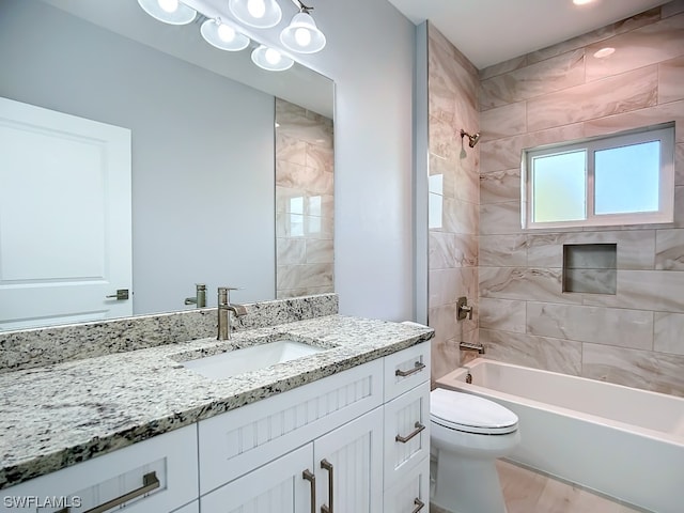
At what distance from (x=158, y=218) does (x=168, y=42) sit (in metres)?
0.60

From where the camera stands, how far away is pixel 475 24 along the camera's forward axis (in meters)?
2.17

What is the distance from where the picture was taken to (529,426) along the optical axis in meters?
1.98

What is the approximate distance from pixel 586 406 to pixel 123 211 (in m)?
2.77

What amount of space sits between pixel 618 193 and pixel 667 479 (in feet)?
5.34

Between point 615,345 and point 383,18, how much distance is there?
243 cm

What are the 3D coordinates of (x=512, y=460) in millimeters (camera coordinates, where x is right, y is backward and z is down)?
(1012, -2057, 1208)

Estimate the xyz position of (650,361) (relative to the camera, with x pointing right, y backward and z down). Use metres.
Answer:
(1.85, -2.08, 0.63)

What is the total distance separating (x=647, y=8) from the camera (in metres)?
2.03

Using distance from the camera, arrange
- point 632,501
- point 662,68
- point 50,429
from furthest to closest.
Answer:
point 662,68 → point 632,501 → point 50,429

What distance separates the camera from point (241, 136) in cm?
138

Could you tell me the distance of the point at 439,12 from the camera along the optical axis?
2.05 metres

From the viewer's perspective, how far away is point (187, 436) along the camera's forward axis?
64 centimetres

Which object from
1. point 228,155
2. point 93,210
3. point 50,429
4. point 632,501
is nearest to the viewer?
point 50,429

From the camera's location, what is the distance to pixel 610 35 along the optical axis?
2.18 metres

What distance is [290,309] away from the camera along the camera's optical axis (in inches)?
57.9

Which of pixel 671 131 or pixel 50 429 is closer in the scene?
pixel 50 429

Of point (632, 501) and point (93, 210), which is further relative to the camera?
point (632, 501)

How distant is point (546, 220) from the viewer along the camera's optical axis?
2568 millimetres

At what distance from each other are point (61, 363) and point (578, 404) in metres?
2.74

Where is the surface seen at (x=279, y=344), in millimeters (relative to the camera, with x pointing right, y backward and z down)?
(-227, -1260, 321)

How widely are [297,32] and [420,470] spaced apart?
1.78 metres

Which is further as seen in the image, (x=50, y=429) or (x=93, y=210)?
(x=93, y=210)
